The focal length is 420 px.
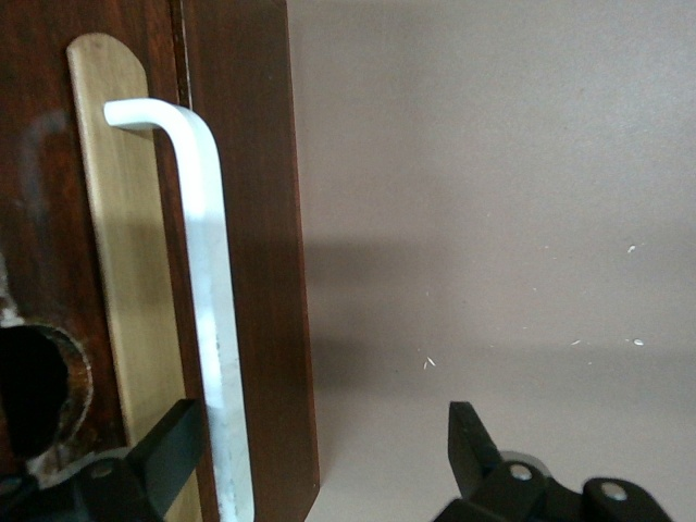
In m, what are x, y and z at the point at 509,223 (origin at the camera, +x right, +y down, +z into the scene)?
(0.094, -0.025, 0.249)

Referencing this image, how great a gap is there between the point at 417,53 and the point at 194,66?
0.136 meters

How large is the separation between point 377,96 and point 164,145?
14.9 centimetres

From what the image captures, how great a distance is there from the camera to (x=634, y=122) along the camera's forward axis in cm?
22.3

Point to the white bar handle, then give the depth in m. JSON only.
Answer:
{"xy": [207, 294], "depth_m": 0.131}

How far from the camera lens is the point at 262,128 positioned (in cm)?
23.0

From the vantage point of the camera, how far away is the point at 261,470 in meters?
0.219

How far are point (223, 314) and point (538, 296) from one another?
192mm

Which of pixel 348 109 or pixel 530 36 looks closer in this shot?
pixel 530 36

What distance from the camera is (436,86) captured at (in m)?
0.248

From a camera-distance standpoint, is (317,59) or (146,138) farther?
(317,59)

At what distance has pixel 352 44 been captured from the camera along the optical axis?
0.258m

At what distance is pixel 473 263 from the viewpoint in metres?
0.260

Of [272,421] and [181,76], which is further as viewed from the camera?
[272,421]

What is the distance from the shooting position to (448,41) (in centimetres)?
24.2

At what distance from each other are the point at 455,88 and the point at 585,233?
4.42 inches

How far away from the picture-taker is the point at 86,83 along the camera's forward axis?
4.84 inches

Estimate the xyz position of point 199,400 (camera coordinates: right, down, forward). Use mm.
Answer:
(-59, 52, 162)
